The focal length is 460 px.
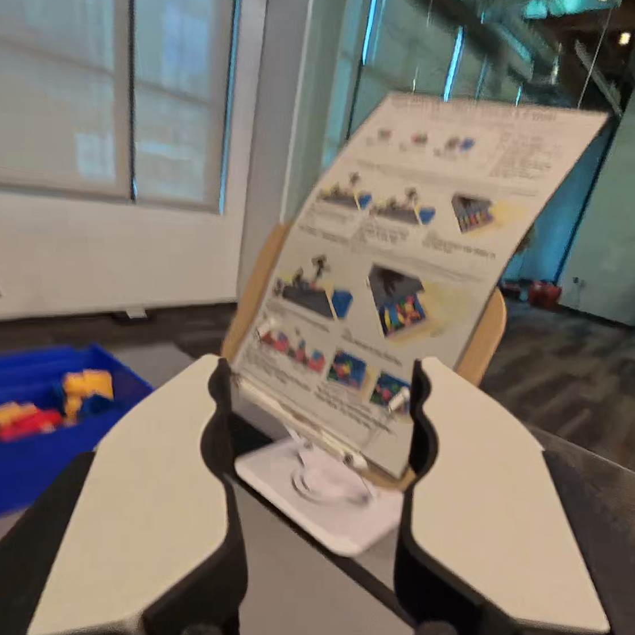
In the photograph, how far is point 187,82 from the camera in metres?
3.350

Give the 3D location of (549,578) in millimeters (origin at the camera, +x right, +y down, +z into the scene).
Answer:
(34, 39, 62)

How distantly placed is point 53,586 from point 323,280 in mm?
512

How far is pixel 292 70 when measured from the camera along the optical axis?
3435 millimetres

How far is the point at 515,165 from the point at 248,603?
1.739 ft

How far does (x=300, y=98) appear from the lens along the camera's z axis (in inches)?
143.71

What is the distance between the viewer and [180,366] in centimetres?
93.4

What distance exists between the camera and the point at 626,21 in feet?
16.241

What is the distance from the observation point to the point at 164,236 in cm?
341.5

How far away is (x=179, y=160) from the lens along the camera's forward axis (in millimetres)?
3435

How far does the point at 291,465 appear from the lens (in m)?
0.661

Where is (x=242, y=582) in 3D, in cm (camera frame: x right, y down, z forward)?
(-1.3, 4.5, 7.1)

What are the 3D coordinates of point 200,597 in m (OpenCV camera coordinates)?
(-0.018, 0.042, 0.063)

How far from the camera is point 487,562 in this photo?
64 millimetres
